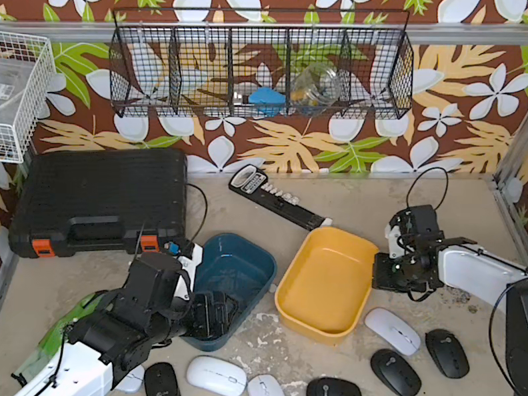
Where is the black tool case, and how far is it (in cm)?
(79, 199), 108.9 cm
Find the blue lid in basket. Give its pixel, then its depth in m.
(269, 102), 0.954 m
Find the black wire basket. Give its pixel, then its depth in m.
(211, 63), 0.988 m
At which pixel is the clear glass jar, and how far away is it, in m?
(315, 92), 0.891 m
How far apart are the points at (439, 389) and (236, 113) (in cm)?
64.1
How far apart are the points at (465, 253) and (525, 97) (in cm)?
60.2
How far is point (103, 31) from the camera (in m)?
0.918
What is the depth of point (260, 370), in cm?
91.4
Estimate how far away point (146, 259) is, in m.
0.631
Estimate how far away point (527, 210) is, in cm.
118.8
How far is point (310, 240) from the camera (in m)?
1.034
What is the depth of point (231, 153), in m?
1.219
